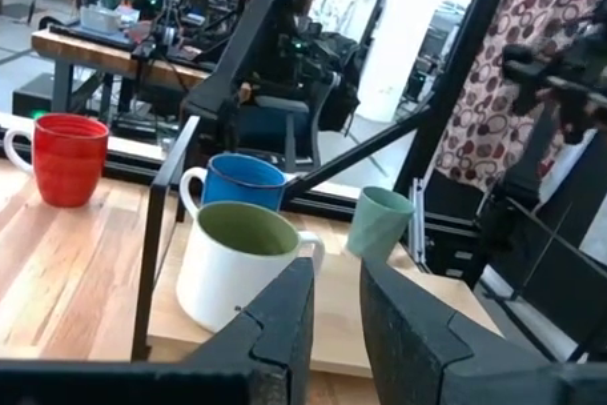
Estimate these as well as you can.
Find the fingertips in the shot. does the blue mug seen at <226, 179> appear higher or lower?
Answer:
Higher.
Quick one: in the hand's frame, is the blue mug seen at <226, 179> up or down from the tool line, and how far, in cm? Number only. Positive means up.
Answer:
-7.0
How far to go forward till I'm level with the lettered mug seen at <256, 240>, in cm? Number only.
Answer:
28.4
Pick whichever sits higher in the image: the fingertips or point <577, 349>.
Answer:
The fingertips.
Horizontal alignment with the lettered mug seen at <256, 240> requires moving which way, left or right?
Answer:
left
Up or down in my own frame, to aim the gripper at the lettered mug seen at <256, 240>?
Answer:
down
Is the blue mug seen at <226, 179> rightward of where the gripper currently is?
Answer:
No.
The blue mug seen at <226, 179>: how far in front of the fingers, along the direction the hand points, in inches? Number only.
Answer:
12.5
